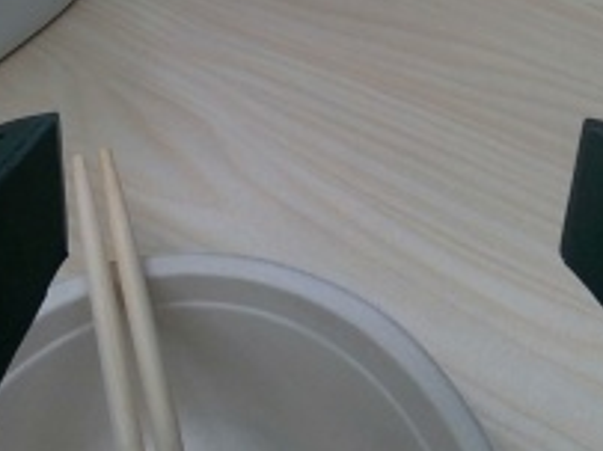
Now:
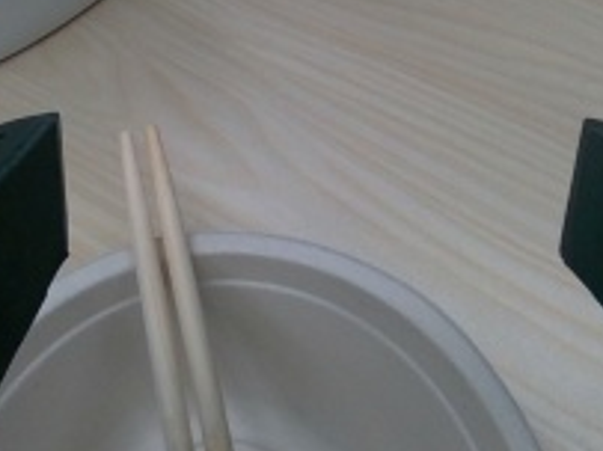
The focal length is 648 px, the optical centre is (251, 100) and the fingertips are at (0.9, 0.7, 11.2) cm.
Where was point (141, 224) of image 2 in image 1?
[94, 248]
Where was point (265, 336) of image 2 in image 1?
[223, 356]
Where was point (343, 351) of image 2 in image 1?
[301, 367]
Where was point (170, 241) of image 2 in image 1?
[124, 265]
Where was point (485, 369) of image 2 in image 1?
[442, 379]
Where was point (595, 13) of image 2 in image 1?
[549, 18]
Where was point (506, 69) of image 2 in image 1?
[463, 77]
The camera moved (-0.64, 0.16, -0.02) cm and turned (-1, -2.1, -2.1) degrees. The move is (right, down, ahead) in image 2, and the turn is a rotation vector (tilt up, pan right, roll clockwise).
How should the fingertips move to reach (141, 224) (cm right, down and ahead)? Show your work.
In image 1: (94, 248)
Lens distortion: small
Without the rotation = (94, 248) rotated by (1, 2.1, 2.1) degrees = (114, 230)
Disparity in x = 114 - 141 = -27 px
Pixels from centre = 114 - 251 = -137 px
Depth = (focal length * move right - pixels from centre * move ahead) / disparity = (648 * (-0.64) - (-137) * (-0.02)) / (-27) = (-414.72 - 2.74) / (-27) = -417.46 / (-27) = 15.5 cm
Right of the camera = (x - centre x) * depth / focal length = (141 - 251) * 15.5 / 648 = -2.6 cm
Down from the camera = (y - centre y) * depth / focal length = (224 - 100) * 15.5 / 648 = 3.0 cm
Offset = (right, down, depth) - fingertips = (-2.6, 3.0, 15.5) - (0.9, 0.7, 11.2) = (-3.5, 2.3, 4.3) cm
Between the fingers? no
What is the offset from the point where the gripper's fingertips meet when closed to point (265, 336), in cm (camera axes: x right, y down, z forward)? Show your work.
In image 1: (223, 356)
Lens distortion: small
Without the rotation = (223, 356) rotated by (1, 2.1, 2.1) degrees = (238, 342)
Disparity in x = 238 - 265 = -27 px
Pixels from centre = 238 - 251 = -13 px
Depth = (focal length * move right - pixels from centre * move ahead) / disparity = (648 * (-0.64) - (-13) * (-0.02)) / (-27) = (-414.72 - 0.26) / (-27) = -414.98 / (-27) = 15.4 cm
Right of the camera = (x - centre x) * depth / focal length = (265 - 251) * 15.4 / 648 = 0.3 cm
Down from the camera = (y - centre y) * depth / focal length = (336 - 100) * 15.4 / 648 = 5.6 cm
Offset = (right, down, depth) - fingertips = (0.3, 5.6, 15.4) - (0.9, 0.7, 11.2) = (-0.6, 4.9, 4.2) cm
Between the fingers? no
